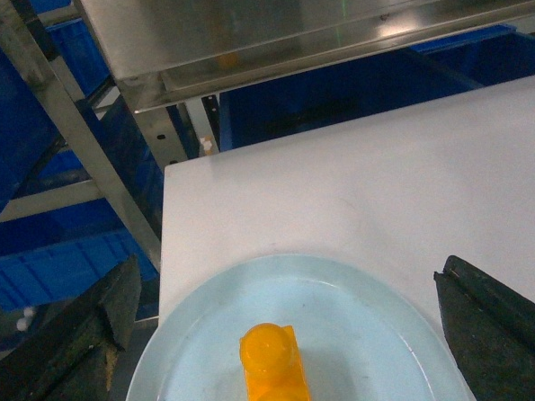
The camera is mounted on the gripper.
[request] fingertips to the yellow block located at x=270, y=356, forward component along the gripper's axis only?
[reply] ~1.2 in
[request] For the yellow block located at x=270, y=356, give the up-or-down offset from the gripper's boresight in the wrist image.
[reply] down 3.2 in
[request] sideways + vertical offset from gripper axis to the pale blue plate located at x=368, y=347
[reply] right 2.4 in, down 4.8 in
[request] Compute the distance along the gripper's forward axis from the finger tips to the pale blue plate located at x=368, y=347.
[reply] ~2.6 in
